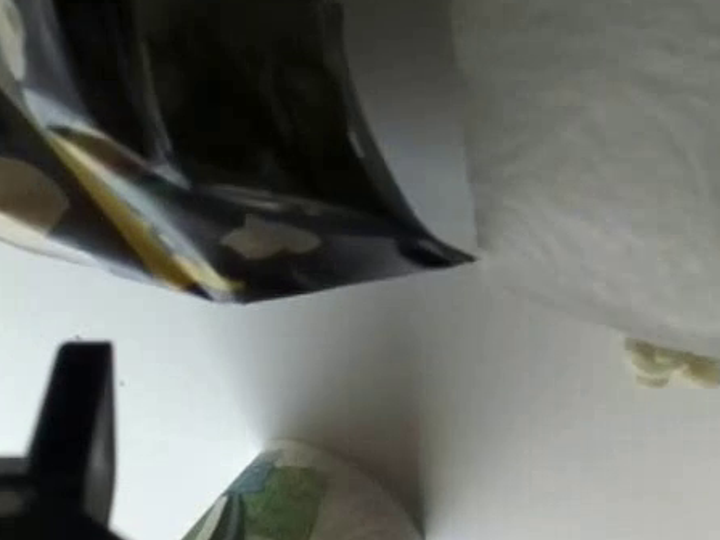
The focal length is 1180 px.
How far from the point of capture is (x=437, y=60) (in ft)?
0.721

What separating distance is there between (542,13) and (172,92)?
6.2 centimetres

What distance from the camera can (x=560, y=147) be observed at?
215 millimetres

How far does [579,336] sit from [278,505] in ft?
0.411

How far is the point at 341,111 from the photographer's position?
0.207 m

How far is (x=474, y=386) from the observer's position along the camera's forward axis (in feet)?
0.955

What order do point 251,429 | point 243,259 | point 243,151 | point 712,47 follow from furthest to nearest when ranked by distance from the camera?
point 251,429
point 243,259
point 243,151
point 712,47

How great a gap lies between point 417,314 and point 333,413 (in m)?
0.068

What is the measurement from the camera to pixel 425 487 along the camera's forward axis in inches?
13.42

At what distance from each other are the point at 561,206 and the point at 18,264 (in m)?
0.215

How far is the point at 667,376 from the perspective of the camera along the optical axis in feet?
0.801

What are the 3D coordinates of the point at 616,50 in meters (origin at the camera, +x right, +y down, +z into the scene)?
(0.040, -0.035, 0.195)

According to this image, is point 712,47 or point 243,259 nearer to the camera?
point 712,47

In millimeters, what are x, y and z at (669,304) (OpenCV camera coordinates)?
(56, 6, 228)

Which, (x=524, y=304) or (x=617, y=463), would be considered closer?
(x=524, y=304)

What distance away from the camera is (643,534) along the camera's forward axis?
297 millimetres

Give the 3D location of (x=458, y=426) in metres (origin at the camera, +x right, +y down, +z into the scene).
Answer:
(0.024, 0.040, 0.308)

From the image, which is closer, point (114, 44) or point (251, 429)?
point (114, 44)

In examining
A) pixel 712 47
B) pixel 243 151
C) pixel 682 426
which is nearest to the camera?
pixel 712 47

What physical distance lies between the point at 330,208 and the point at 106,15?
0.174 feet

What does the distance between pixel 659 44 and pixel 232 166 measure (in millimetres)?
72

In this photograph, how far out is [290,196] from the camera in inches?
8.35

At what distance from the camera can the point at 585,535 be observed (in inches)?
12.34
